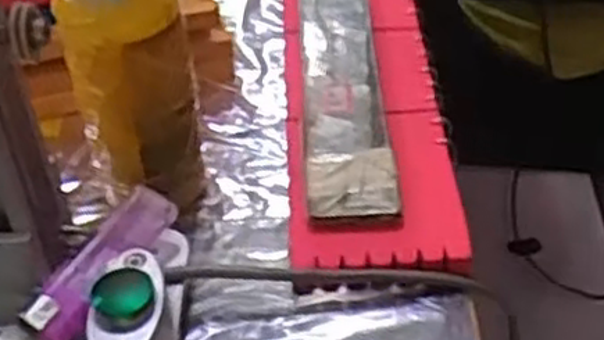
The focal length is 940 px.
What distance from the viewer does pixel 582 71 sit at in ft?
3.247

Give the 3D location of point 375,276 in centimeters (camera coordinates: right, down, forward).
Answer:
(3.3, 4.7, 41.2)

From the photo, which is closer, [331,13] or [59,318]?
[59,318]

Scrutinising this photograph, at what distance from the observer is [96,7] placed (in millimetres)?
409

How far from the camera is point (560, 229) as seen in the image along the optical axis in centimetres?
120.2

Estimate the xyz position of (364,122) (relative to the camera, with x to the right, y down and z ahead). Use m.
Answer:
(0.032, -0.024, 0.482)

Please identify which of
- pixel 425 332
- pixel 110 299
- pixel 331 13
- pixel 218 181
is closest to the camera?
pixel 110 299

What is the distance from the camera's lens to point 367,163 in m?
0.458

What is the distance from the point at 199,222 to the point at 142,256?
91mm

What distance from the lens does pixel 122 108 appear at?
42.5 cm

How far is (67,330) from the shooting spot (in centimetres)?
37.0

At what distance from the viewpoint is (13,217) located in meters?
0.367

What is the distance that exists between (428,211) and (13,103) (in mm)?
190

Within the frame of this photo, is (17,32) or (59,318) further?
(59,318)

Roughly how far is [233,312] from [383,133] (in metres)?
0.123

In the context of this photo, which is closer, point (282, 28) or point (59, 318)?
point (59, 318)

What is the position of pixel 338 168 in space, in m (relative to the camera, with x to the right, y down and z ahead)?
(0.018, -0.001, 0.458)

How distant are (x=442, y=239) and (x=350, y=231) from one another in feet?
0.138

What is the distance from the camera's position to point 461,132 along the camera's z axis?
3.593 feet

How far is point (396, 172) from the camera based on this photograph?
44.7cm

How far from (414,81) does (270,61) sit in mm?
96

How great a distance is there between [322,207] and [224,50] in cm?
16.4

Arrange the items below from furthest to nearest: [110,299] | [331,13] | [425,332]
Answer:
1. [331,13]
2. [425,332]
3. [110,299]
